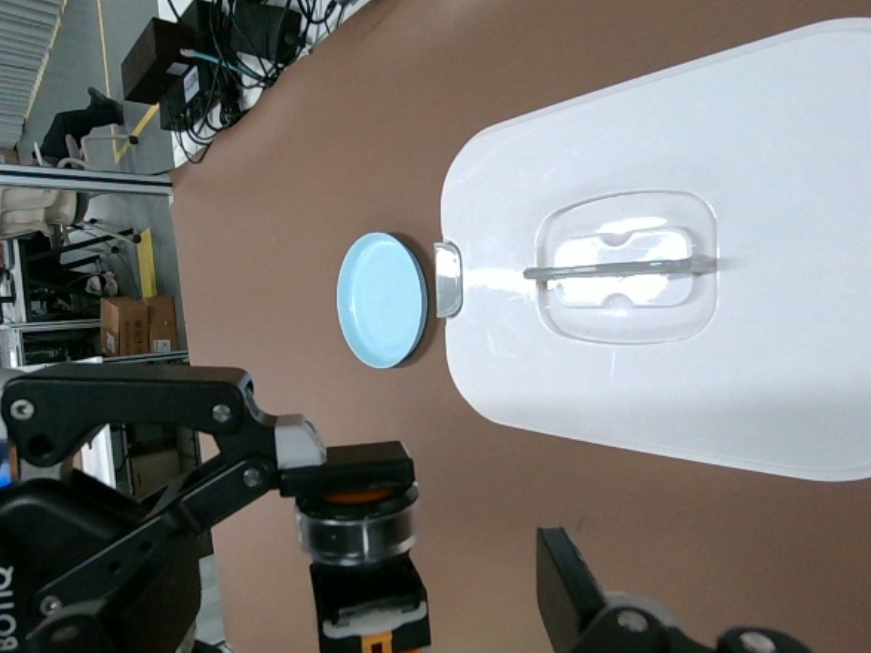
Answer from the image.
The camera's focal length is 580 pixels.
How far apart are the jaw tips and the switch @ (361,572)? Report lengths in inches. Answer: 1.6 inches.
